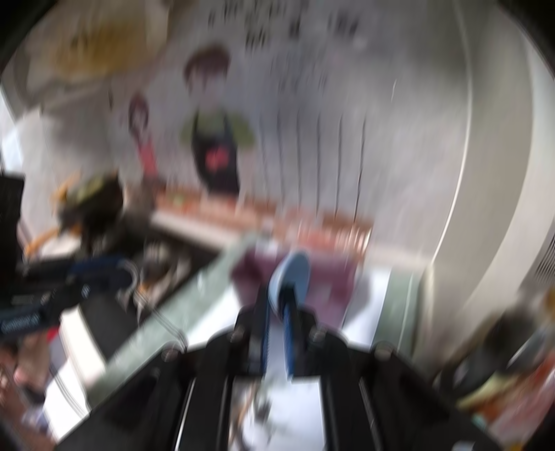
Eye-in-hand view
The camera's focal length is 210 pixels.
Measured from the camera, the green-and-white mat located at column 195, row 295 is 0.413m away.
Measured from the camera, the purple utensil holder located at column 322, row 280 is 0.350m away.
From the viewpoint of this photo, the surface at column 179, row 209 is 0.701m away.
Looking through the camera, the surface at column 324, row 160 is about 0.372m away.
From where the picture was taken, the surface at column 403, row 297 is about 0.347m away.
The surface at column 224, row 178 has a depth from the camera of 0.527m.
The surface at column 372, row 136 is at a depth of 0.303m.
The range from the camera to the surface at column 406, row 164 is 0.297m.
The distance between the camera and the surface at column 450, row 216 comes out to 0.291m.
